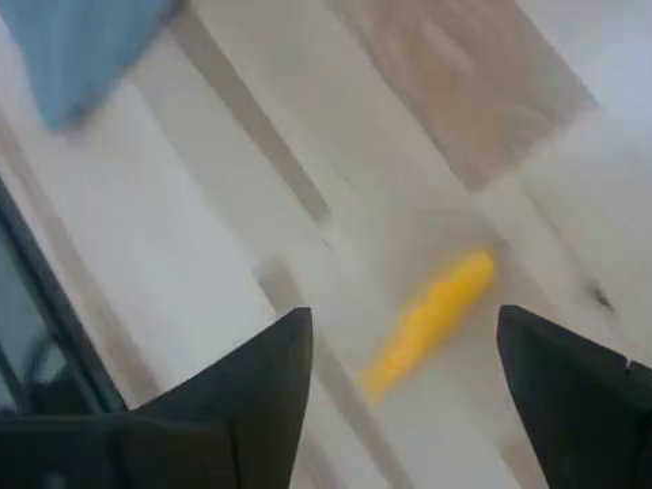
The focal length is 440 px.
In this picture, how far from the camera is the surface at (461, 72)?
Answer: About 5.5 inches
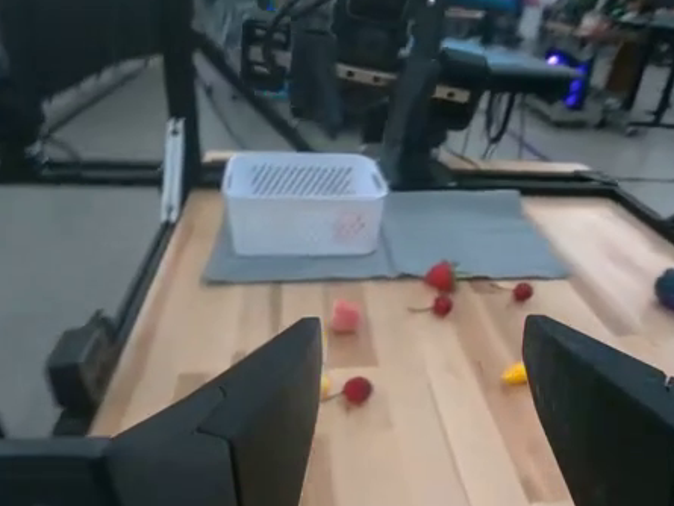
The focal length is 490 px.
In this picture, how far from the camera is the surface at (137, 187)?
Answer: About 30.2 inches
